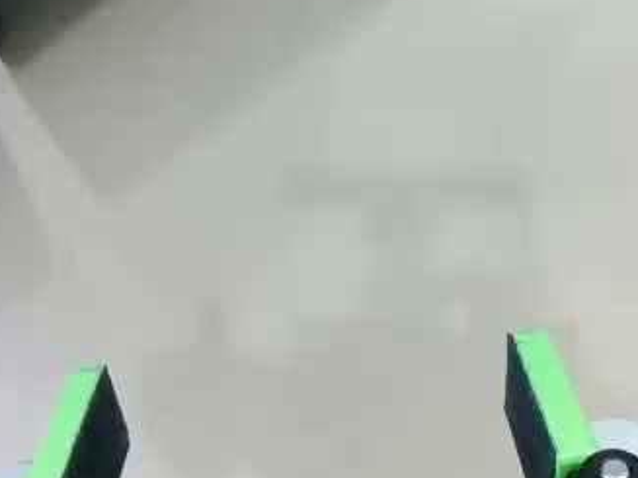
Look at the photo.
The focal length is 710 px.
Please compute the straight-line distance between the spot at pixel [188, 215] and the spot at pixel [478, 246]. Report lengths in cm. Estimated: 10.5 cm.
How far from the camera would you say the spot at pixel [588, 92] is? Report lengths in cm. 23.8 cm or so.
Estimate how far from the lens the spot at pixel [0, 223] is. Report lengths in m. It's about 0.266 m away.
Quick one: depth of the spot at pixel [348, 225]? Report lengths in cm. Somewhere near 24.9 cm.
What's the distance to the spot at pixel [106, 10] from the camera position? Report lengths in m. It's roughly 0.261 m from the lens.
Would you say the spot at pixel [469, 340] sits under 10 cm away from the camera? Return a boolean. false
